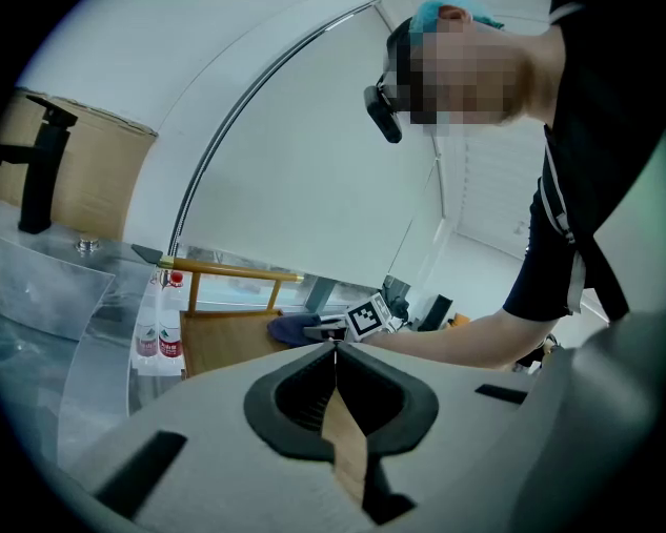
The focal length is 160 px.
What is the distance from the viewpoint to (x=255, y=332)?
1.213ft

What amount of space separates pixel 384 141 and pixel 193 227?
1.168 metres

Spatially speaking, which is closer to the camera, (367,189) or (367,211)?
(367,189)

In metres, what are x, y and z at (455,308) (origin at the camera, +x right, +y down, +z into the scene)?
(2.846, 0.996, 3.125)

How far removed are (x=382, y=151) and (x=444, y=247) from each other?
3.209 metres

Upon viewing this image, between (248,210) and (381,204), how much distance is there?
94.8 cm

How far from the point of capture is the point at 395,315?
234.6cm

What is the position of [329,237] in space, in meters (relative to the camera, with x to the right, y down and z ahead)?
(-0.018, -0.168, 0.889)

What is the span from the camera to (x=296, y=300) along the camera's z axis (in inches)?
47.46

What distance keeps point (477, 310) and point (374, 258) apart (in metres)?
3.475

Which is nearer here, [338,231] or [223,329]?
[223,329]

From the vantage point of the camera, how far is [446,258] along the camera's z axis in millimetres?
3423

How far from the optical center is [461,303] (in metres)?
3.078

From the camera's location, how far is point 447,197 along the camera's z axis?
242.5 cm

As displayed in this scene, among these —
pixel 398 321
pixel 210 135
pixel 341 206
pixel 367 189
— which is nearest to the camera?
pixel 210 135

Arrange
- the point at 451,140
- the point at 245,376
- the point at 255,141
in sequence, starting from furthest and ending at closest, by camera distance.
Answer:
the point at 451,140 > the point at 255,141 > the point at 245,376

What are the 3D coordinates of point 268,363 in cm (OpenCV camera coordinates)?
(-3.5, 5.3, 7.5)

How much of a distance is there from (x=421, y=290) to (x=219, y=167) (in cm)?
363.2

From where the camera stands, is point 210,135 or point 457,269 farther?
point 457,269

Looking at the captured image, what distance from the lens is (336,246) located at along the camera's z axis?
961 mm

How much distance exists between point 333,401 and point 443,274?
13.471 feet

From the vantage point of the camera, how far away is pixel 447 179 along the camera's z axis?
2011 mm

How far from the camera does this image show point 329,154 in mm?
655
